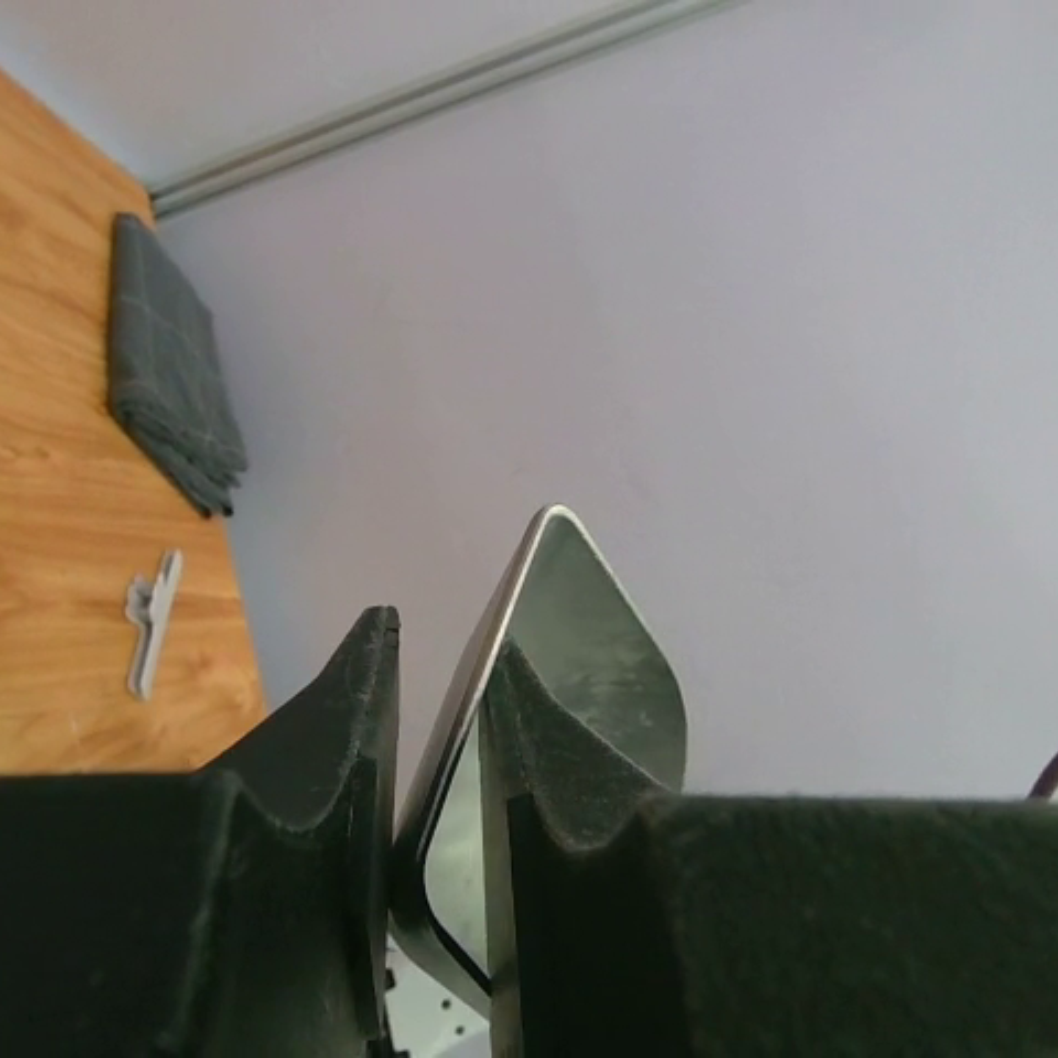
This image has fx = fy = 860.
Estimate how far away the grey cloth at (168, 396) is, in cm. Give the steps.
Actual size: about 28.5 cm
Edges: (122, 215), (197, 508)
Size in pixels = sqrt((197 - 122)^2 + (508 - 215)^2) = 302 px
Depth = focal length * actual size / size in pixels = 860 * 28.5 / 302 = 81.2 cm
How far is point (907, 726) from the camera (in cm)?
77.1
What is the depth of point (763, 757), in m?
0.795
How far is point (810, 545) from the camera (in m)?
0.800
